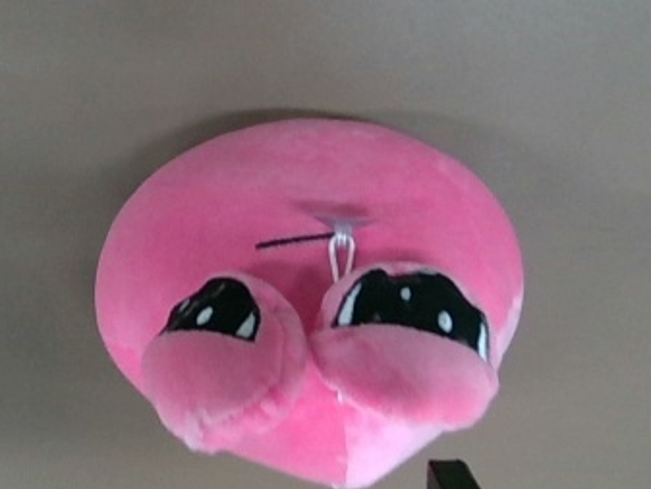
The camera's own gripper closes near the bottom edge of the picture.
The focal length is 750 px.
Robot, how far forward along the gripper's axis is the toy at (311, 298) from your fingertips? 0.091 metres
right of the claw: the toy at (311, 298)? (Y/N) Y
